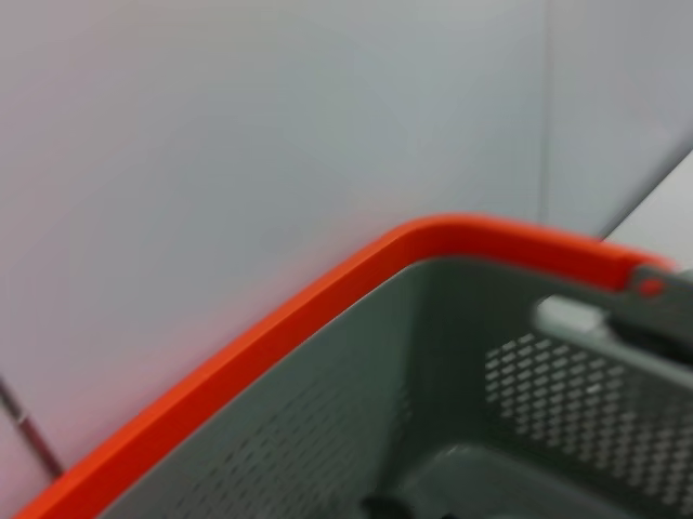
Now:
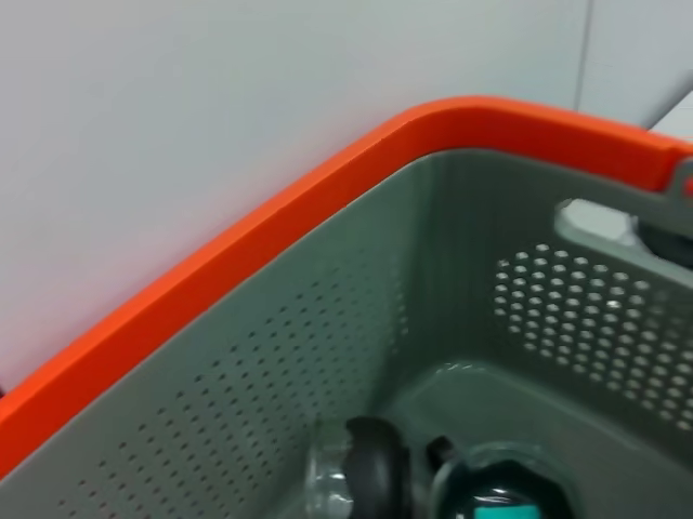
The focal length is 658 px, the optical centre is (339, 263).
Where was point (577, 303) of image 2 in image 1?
[560, 389]
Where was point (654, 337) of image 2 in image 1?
[632, 419]
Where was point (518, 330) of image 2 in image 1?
[509, 415]
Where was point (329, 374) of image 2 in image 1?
[338, 463]
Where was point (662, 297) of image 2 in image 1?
[635, 382]
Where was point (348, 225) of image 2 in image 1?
[351, 326]
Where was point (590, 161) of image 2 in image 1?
[559, 266]
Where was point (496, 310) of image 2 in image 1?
[487, 398]
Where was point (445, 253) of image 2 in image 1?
[439, 346]
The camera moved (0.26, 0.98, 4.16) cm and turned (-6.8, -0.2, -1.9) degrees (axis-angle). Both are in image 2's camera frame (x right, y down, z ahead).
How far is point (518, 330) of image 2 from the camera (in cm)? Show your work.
Match in image 1: (509, 415)
Lens distortion: small
Without the rotation = (509, 415) rotated by (6.8, 0.2, 1.9) degrees = (504, 340)
Disparity in x = 504 - 518 = -14 px
Pixels from centre = 504 - 339 = 165 px
Depth = (focal length · move right - pixels from centre · move ahead) / disparity = (658 · 0.26 - 165 · 4.16) / (-14) = (171.08 - 686.4) / (-14) = -515.32 / (-14) = 36.8 cm
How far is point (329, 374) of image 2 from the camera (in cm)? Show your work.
Match in image 1: (338, 463)
Lens distortion: small
Without the rotation = (338, 463) rotated by (6.8, 0.2, 1.9) degrees = (335, 380)
Disparity in x = 335 - 329 = 6 px, too small to triangulate
Estimated depth ≈ 34.4 cm
